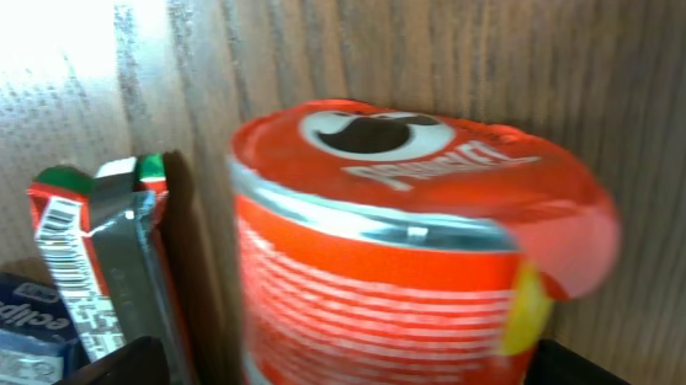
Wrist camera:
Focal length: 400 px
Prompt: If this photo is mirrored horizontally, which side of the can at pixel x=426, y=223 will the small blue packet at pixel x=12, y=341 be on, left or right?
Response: Right

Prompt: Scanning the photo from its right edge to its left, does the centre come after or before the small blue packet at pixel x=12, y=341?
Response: Before

